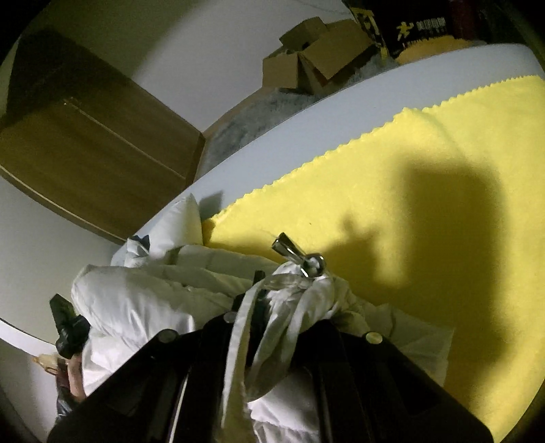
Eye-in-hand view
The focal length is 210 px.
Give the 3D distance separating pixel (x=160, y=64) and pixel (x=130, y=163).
~76.6 cm.
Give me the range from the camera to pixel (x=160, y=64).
~96.7 cm.
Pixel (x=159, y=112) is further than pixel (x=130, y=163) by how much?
~28.1 cm.
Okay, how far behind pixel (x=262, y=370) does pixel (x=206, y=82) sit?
~109.9 cm.
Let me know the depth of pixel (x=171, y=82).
~111.3 cm.
